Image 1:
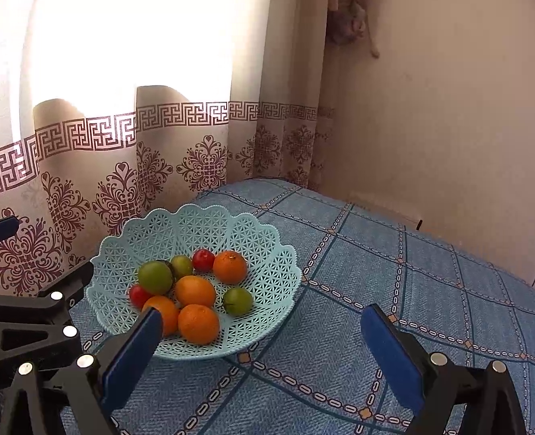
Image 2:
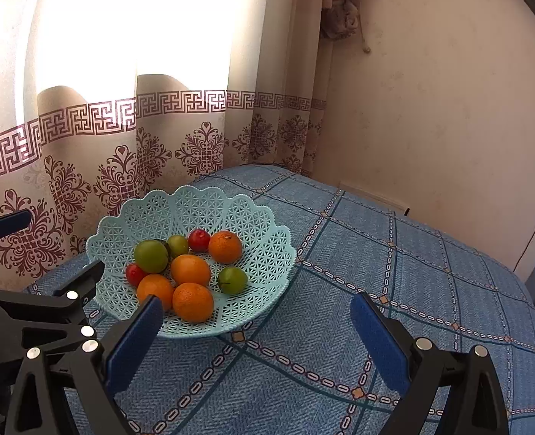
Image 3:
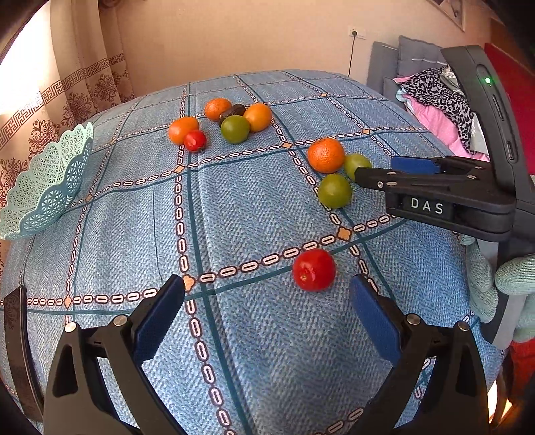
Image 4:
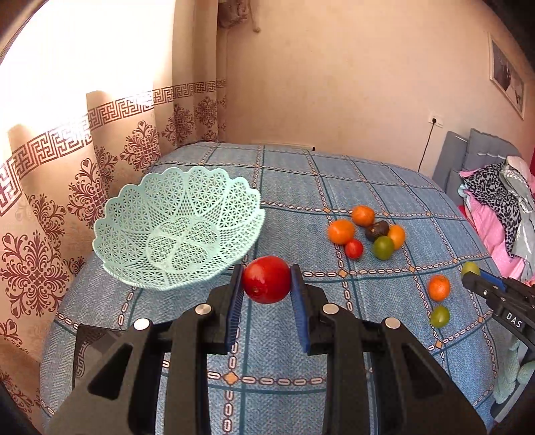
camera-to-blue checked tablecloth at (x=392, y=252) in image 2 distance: 0.34 m
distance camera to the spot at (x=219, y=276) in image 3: 0.14 m
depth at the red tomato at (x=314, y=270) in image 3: 0.12 m
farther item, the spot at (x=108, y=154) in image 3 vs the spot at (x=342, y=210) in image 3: The spot at (x=108, y=154) in image 3
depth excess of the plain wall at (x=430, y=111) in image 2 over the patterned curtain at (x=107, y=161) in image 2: 0.59 m
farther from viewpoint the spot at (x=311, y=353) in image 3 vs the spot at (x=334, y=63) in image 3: The spot at (x=334, y=63) in image 3
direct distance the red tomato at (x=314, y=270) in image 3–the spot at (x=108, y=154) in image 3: 0.32 m
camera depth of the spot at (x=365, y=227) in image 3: 0.16 m
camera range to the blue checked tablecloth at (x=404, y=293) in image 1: 0.30 m
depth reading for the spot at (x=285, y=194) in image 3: 0.19 m
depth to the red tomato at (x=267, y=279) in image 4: 0.11 m
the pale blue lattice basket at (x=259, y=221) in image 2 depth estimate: 0.29 m
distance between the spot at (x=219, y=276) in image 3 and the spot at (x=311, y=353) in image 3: 0.08 m
